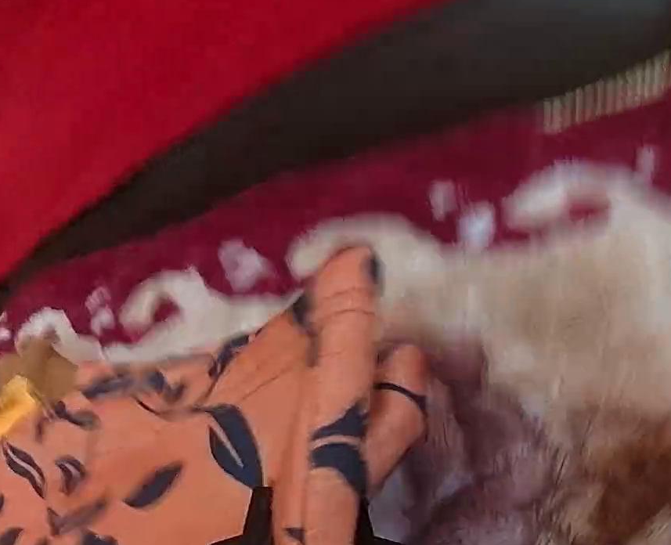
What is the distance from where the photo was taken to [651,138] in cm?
20.9

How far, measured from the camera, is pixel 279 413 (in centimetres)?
13.0

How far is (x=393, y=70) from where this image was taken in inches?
10.12

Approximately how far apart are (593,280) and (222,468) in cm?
15.3

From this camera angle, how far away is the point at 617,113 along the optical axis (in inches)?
9.01

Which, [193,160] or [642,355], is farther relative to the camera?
[193,160]

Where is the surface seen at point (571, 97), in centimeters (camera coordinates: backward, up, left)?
(-24.1, 10.6, -13.5)

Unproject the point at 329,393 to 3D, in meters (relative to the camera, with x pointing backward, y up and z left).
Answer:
(-0.115, -0.029, 0.001)

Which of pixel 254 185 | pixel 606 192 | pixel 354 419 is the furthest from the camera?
pixel 254 185

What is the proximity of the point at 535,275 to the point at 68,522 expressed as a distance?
0.21 metres

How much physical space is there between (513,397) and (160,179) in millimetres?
265

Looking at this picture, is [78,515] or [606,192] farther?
[606,192]

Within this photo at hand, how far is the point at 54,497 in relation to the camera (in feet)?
0.50

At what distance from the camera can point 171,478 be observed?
134 mm

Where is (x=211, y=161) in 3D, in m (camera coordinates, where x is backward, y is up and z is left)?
(-0.303, 0.074, 0.078)

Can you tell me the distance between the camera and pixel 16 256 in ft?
1.22

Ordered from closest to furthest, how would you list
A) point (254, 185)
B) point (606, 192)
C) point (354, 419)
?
point (354, 419)
point (606, 192)
point (254, 185)

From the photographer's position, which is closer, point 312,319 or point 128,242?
point 312,319

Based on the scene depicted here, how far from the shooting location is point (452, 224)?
0.706 feet

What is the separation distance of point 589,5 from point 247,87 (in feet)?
0.68

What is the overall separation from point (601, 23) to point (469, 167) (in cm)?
12.5

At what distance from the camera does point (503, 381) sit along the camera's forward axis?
15.9 centimetres
